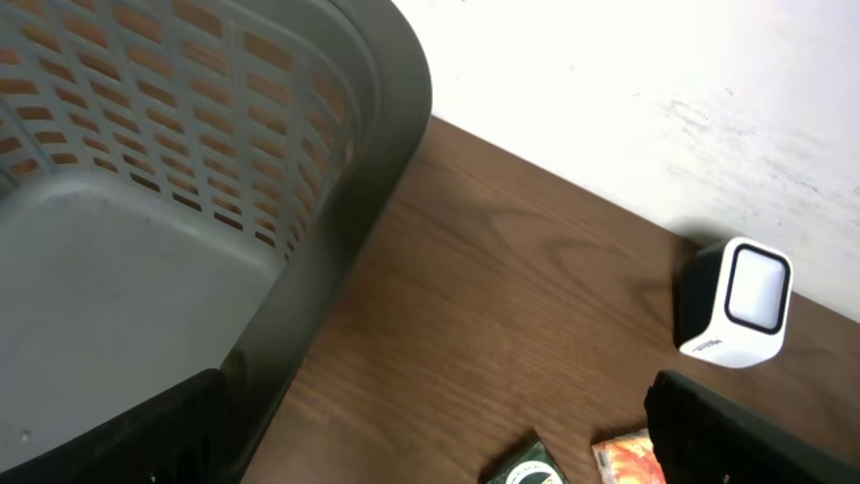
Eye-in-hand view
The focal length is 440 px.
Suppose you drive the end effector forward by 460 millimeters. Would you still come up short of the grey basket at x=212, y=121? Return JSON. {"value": false}
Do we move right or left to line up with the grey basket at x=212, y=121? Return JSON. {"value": "left"}
